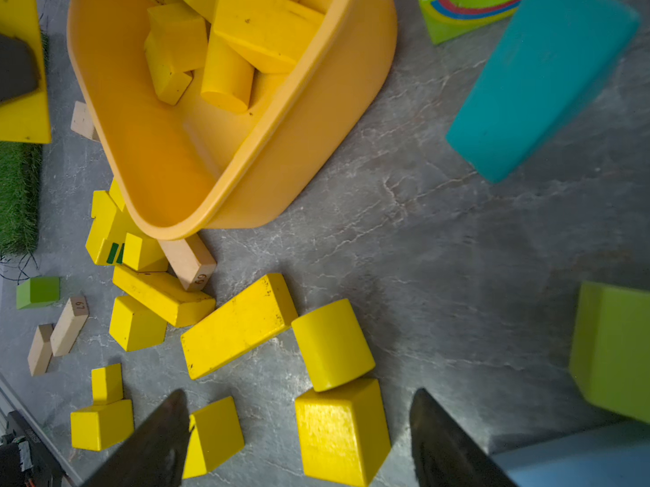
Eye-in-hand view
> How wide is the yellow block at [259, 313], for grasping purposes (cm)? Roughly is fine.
That'd be about 3 cm.
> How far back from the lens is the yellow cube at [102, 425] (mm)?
247 mm from the camera.
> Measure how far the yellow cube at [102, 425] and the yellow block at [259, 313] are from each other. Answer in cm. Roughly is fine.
About 19 cm.
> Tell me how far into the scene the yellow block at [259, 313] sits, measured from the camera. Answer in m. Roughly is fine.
Maybe 0.17 m.
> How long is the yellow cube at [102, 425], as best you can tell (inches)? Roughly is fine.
Best guess, 2 in.
